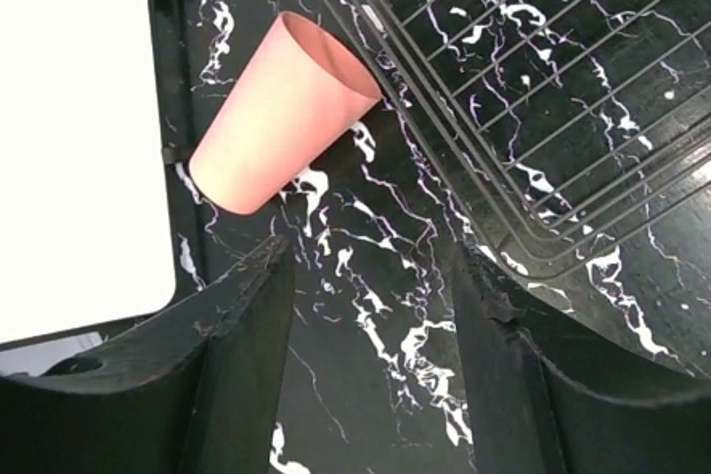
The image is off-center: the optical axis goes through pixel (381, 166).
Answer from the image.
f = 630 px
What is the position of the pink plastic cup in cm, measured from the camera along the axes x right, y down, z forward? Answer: (-4.7, -4.8, 38.9)
